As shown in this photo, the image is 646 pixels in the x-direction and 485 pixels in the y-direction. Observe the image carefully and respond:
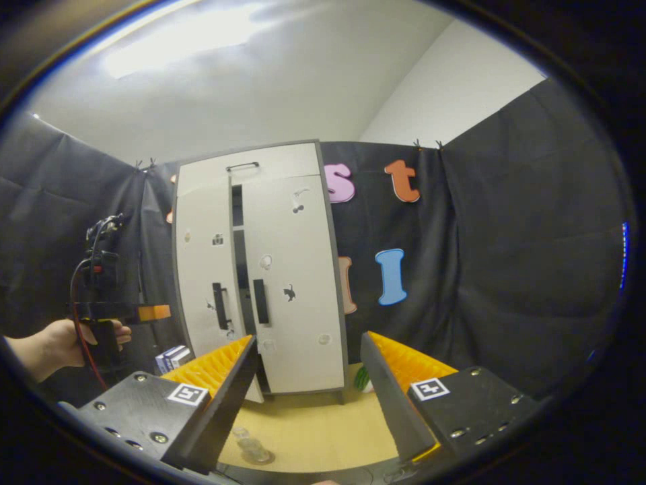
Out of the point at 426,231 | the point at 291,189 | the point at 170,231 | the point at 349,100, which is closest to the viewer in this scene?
the point at 291,189

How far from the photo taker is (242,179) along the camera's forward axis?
2.130 ft

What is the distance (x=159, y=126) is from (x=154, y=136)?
18.8cm

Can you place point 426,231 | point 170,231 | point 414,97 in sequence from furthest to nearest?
point 414,97 > point 426,231 > point 170,231

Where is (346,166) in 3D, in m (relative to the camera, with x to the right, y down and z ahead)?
(0.129, -0.459, 1.077)

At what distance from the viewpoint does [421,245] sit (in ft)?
3.556

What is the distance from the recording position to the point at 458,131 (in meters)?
1.061

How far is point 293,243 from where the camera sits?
62.0 cm

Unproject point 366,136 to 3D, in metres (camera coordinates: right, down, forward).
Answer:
(0.558, -1.472, 2.326)

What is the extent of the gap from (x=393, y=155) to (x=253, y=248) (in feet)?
3.377

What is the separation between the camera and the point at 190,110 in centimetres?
151.8

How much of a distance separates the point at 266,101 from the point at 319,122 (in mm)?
711

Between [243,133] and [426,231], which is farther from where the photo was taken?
[243,133]

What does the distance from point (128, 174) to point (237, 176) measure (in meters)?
0.711

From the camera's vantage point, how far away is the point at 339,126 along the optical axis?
231.3 centimetres

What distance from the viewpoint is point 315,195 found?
25.66 inches

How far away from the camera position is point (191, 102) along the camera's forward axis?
142.1cm

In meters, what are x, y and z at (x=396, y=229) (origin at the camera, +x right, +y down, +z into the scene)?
(0.380, -0.078, 1.073)

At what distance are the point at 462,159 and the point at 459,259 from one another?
0.683 m

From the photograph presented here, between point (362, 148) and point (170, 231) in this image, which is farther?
point (362, 148)

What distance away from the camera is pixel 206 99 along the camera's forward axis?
1467 mm

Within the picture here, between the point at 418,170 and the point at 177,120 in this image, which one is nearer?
the point at 418,170

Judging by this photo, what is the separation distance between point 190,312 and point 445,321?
50.32 inches
